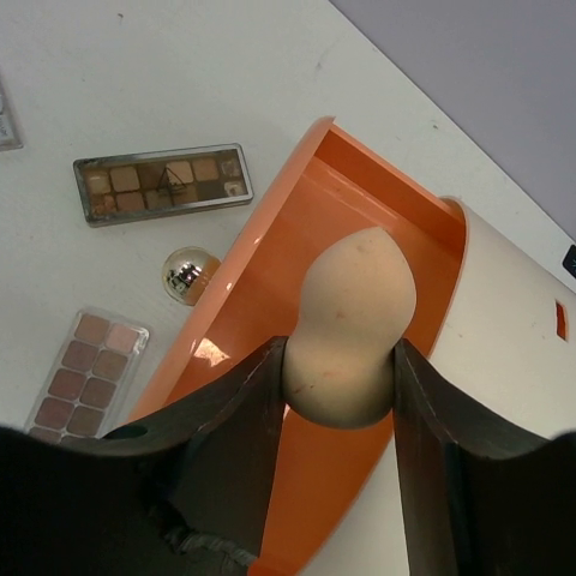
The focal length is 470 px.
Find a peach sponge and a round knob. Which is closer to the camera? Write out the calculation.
Peach sponge: at (353, 282), depth ≈ 12.5 cm
Round knob: at (191, 274), depth ≈ 17.7 cm
Depths: 12.5 < 17.7
Answer: peach sponge
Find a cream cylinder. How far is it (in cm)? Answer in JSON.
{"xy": [539, 348], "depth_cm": 18.7}
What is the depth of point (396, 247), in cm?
13.5
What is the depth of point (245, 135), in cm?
41.5
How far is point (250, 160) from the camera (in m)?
0.412
